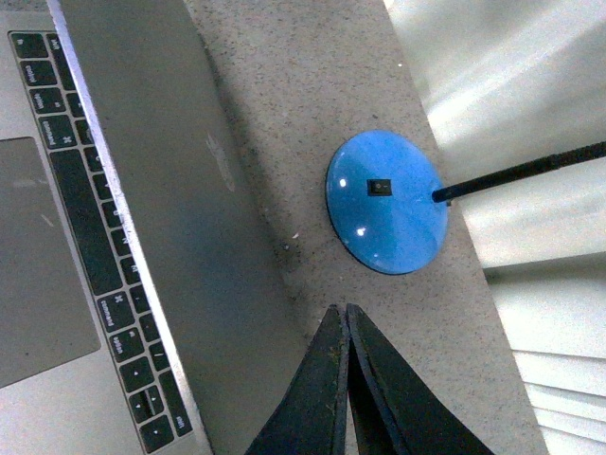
### Depth to point (x=478, y=63), please.
About 38.8cm

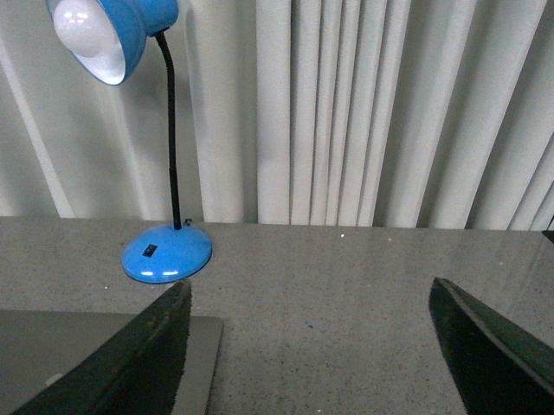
### Depth to point (x=516, y=188), please.
About 58.4cm

